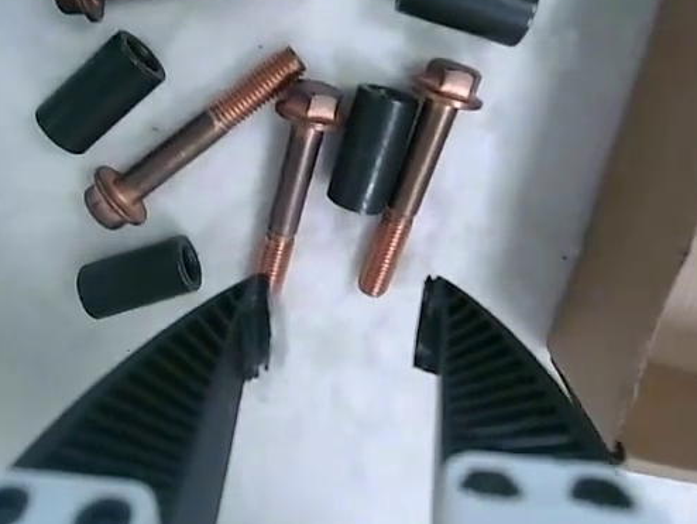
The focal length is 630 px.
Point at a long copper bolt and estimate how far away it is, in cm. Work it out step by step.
Location: (114, 199)
Edges: (91, 214), (284, 88)
Size in pixels = √((284 - 91)² + (214 - 88)²) = 230 px
Physical size ≈ 6.9 cm
Depth = focal length · physical size / size in pixels = 630 · 6.9 / 230 = 18.9 cm
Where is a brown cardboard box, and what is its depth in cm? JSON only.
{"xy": [635, 319], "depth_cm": 16.4}
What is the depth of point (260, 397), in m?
0.23
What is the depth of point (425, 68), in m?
0.18
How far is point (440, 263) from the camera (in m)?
0.21
